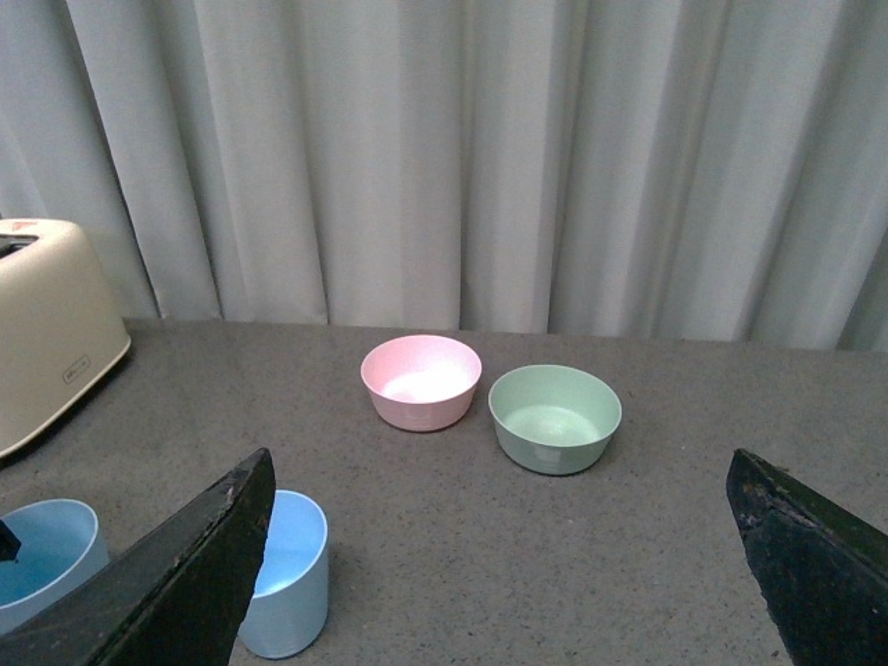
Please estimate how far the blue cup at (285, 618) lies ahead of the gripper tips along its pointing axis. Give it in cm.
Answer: Roughly 11.9cm.
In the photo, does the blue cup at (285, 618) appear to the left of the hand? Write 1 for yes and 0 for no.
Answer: 1
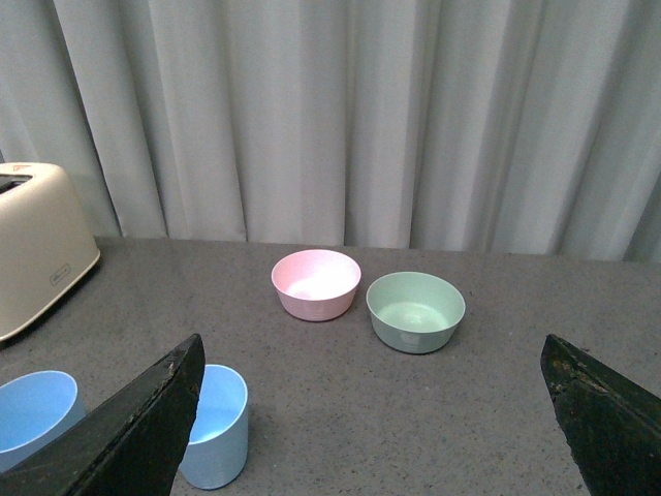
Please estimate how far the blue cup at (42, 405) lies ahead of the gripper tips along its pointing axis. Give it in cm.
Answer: Roughly 16.6cm.
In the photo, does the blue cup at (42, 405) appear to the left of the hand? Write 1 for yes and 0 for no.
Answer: 1
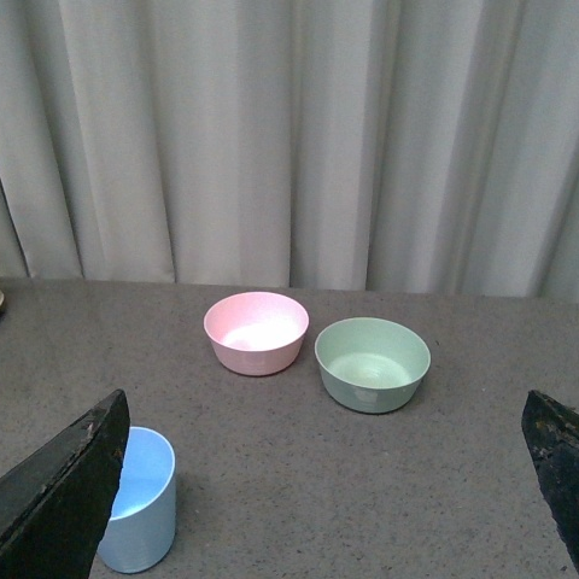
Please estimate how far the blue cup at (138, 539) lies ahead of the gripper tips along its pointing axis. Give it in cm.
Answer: Roughly 11.9cm.
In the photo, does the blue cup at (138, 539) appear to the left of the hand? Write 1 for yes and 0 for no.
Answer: 1
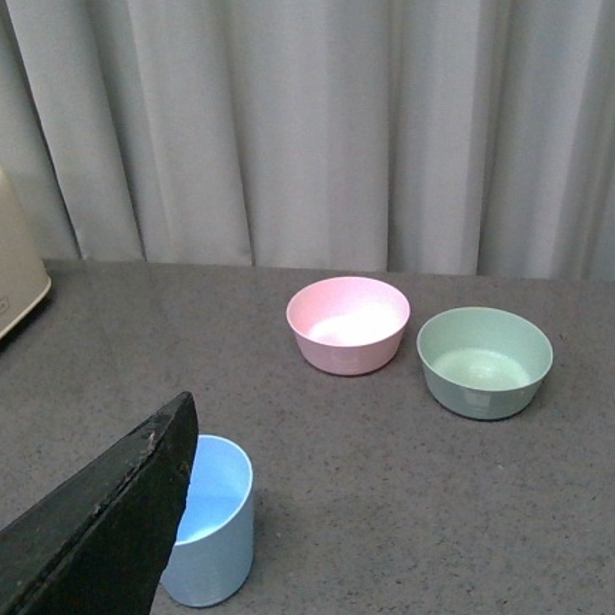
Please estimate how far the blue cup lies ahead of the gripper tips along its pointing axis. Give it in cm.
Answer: Roughly 11.9cm.
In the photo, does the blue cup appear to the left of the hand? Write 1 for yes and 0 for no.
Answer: 1
